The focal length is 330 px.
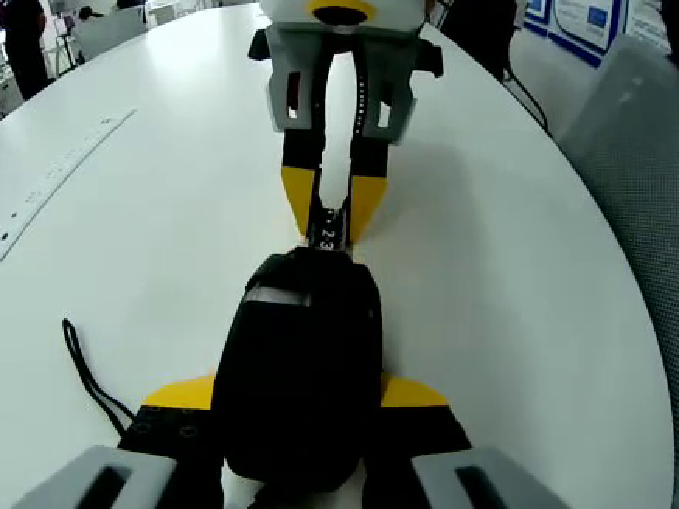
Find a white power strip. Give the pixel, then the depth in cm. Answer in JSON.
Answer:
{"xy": [53, 180], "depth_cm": 25.8}

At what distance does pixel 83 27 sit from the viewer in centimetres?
79.6

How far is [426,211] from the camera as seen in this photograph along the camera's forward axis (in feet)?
0.770

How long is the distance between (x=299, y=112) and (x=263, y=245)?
8.7cm

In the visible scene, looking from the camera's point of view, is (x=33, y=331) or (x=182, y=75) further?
(x=182, y=75)

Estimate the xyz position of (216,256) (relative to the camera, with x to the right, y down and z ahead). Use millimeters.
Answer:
(-79, 2, 200)

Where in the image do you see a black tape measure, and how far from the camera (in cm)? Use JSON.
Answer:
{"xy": [295, 368], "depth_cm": 7.7}

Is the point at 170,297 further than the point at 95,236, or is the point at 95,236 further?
the point at 95,236

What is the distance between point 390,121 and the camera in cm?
17.0

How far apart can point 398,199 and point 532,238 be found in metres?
0.111

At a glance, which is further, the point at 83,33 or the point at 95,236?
the point at 83,33

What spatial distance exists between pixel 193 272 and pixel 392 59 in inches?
6.81

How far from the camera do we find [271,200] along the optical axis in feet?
0.779

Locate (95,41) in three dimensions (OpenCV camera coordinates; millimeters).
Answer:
(-1019, -900, 872)

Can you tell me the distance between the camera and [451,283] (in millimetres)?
193

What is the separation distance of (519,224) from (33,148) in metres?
0.640

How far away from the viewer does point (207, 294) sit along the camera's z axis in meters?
0.181

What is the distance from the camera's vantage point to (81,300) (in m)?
0.168

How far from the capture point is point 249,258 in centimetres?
20.0
